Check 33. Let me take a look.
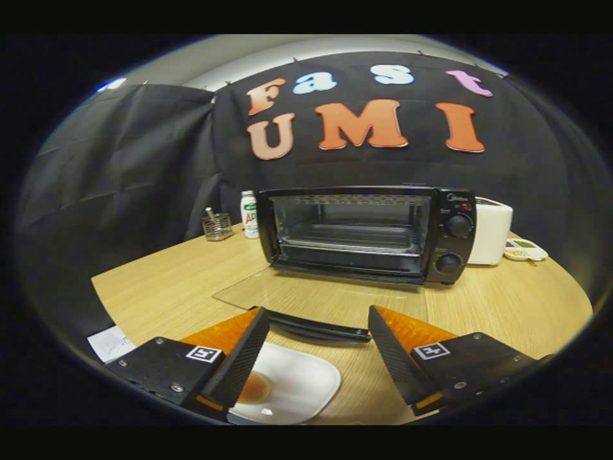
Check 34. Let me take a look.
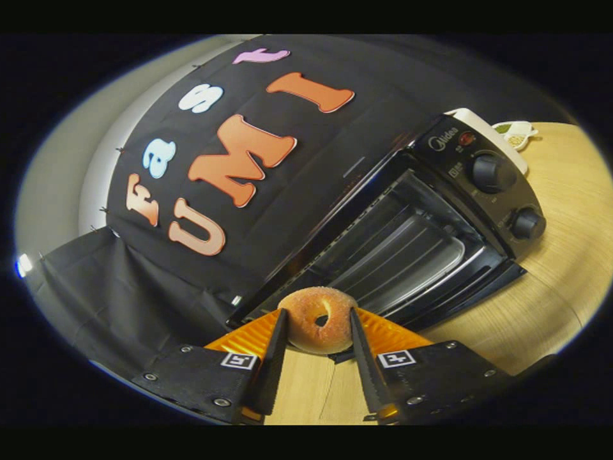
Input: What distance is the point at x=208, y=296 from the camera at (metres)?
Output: 0.979 meters
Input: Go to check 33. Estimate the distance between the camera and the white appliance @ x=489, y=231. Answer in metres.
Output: 0.277 meters
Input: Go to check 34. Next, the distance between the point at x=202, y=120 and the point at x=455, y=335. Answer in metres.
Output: 0.980 meters
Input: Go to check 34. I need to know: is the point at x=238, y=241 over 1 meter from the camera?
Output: no
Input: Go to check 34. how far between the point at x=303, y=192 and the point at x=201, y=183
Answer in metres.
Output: 0.426 meters
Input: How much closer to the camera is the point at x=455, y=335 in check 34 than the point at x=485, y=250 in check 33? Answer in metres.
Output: 0.158 meters
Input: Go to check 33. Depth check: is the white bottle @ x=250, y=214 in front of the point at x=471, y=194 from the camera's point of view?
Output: no
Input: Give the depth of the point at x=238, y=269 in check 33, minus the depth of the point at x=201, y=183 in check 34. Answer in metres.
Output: -0.315 meters
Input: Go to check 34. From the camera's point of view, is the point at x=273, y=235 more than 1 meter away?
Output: no
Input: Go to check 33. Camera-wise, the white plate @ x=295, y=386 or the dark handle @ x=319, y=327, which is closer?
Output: the white plate
